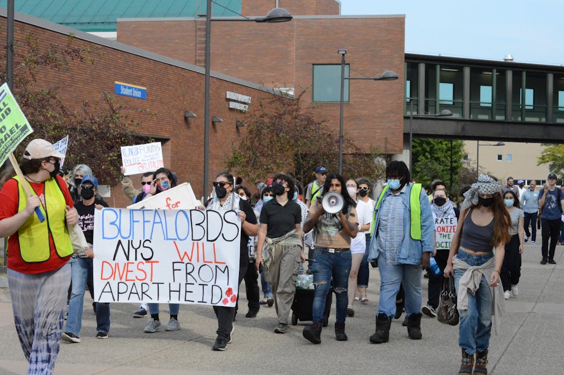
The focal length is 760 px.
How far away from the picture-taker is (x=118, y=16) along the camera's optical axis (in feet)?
160

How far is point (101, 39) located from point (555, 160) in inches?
2533

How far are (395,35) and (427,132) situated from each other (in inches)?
270

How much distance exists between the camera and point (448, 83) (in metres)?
47.3

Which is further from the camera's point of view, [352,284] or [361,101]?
[361,101]

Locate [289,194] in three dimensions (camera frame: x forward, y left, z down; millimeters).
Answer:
(10352, -103, 100)

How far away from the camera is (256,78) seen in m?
40.2

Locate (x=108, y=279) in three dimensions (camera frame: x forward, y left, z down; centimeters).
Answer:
(855, 195, 104)

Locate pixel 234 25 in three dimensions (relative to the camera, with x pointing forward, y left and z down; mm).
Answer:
(40531, 2504, -8637)

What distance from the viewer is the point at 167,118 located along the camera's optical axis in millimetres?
27344

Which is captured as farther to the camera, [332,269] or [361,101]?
[361,101]

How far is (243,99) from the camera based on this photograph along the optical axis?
3322 cm

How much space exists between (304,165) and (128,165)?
18136 mm

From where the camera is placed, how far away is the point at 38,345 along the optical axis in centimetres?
572

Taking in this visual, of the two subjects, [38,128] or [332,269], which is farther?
[38,128]

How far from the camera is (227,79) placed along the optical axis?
31.8 m

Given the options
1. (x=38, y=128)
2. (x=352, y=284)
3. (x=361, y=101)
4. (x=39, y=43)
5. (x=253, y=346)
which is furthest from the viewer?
(x=361, y=101)

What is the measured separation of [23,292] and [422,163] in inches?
2570

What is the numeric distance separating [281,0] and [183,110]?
18975 millimetres

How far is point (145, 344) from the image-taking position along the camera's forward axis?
824 cm

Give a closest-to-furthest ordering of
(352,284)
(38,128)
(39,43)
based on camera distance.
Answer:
(352,284) → (38,128) → (39,43)

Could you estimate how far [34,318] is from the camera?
229 inches

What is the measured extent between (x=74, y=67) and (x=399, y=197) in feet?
50.4
